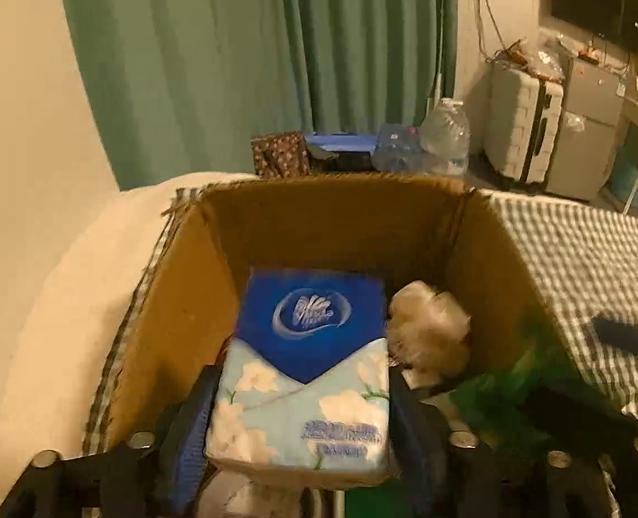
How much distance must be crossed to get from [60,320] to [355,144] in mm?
1729

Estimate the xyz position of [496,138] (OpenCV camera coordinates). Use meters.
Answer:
(0.924, -0.635, 1.559)

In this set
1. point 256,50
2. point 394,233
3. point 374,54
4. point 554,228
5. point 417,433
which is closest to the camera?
point 417,433

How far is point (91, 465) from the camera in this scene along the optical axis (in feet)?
0.21

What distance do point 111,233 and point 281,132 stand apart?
141.8cm

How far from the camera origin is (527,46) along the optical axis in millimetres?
1244

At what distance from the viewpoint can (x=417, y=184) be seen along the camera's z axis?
247 mm

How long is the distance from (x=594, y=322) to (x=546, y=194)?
5.243 ft

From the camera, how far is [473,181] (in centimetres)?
162.1

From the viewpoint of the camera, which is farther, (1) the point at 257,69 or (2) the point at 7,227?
(1) the point at 257,69

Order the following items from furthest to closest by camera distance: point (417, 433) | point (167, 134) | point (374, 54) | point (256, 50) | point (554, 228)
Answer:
point (374, 54), point (256, 50), point (167, 134), point (554, 228), point (417, 433)

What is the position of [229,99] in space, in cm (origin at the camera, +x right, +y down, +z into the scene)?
(-28.8, -53.5, 103.7)

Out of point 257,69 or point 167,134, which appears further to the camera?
point 257,69

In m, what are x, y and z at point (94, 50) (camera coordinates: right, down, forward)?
(-0.416, -0.411, 0.467)

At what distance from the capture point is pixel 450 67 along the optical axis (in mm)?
1565

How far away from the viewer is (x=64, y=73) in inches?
13.25

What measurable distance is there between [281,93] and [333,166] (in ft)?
1.60

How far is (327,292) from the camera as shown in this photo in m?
0.12

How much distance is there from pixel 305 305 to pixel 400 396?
0.04m

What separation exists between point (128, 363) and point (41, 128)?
0.39 m

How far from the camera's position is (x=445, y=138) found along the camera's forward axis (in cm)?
136.5

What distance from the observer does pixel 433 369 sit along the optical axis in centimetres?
21.2
